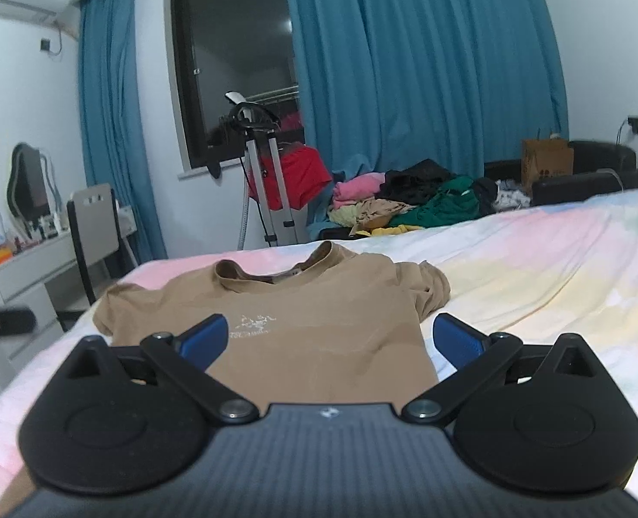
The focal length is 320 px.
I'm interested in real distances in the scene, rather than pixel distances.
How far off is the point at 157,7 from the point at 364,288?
2.28 meters

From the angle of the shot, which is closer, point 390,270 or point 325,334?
point 325,334

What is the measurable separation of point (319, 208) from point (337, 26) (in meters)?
0.99

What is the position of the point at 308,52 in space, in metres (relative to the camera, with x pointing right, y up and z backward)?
(-0.068, 1.071, -1.423)

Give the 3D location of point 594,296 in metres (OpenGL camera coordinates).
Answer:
(0.397, -0.061, -0.335)

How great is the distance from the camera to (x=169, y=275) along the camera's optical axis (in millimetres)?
673

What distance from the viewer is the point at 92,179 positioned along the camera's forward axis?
1.76 meters

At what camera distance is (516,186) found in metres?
1.42

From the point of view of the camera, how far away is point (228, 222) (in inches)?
73.86

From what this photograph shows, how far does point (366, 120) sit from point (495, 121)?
75.4 cm

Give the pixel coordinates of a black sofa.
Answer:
[585,176]

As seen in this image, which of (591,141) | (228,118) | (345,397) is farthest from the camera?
(591,141)

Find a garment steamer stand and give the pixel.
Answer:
(266, 180)

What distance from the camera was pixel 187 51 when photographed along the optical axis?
5.400ft

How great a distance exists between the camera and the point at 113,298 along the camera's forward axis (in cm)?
51.1

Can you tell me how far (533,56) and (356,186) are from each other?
1.40 m

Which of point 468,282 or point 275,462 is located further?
point 468,282

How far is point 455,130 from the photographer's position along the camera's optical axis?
153.3cm

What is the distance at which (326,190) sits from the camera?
152.4cm
